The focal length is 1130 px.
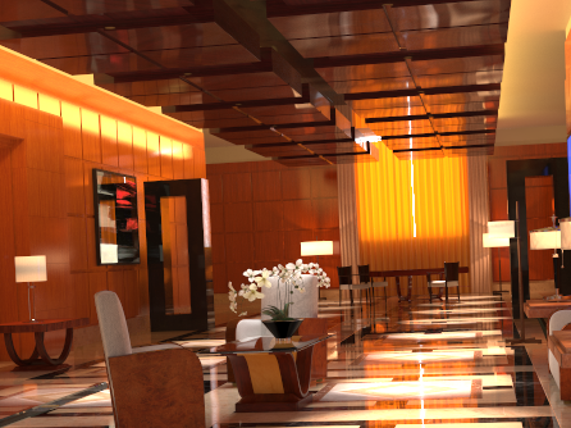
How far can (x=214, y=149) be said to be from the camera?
101 ft

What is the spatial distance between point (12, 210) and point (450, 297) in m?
14.9

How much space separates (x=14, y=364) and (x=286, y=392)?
19.9 ft

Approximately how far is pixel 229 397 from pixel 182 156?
43.5ft

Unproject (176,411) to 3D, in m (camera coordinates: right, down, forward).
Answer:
(-0.67, 1.21, 6.86)

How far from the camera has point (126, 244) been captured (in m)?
18.1

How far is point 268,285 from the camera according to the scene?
28.3 feet

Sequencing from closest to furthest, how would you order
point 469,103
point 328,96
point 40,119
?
point 40,119 → point 469,103 → point 328,96

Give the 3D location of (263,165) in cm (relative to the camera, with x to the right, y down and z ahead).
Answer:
(-60, -127, 3037)

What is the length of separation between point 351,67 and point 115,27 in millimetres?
3506

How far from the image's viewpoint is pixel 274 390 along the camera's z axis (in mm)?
8367

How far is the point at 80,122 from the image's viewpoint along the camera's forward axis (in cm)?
1653

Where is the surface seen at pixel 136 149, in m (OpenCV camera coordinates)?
(-2.51, -1.08, 19.17)

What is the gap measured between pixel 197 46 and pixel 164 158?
9.41 meters

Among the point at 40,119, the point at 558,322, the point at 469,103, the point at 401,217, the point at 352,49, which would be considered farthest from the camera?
the point at 401,217

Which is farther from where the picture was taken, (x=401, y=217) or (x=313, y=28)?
(x=401, y=217)

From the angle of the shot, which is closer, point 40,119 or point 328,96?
point 40,119

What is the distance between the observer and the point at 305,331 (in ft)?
32.0

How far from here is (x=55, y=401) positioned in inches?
127

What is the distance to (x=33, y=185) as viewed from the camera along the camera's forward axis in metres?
14.3

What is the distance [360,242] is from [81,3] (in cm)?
2080

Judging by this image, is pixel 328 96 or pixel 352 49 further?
pixel 328 96

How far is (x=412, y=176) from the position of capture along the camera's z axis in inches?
1164
